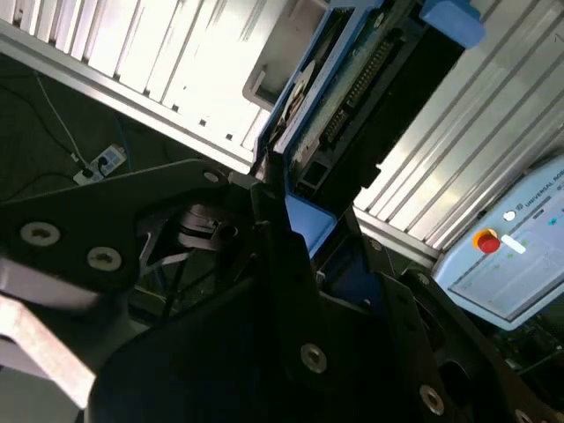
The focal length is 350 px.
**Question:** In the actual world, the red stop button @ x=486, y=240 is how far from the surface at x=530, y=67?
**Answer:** about 24.1 cm

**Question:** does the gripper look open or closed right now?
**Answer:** it looks at least partly open, with a gap between the dark fingers where a blue part shows.

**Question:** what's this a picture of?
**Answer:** it's a close view of a black robot gripper by a blue and black piece of hardware on a ridged metal work surface, with a control panel off to the side.

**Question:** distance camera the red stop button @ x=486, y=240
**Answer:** about 51.8 cm

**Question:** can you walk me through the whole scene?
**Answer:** a black mechanical gripper fills the lower part of the view, in front of a ridged silver metal surface. near the top is a blue and black piece of hardware with what looks like connectors or circuitry, and a light blue control panel with a red button sits on the right. the floor on the left is dark, with some cables and a small white box.

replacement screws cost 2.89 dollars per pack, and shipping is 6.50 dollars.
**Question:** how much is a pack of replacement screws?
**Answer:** a pack of replacement screws is 2.89 dollars.

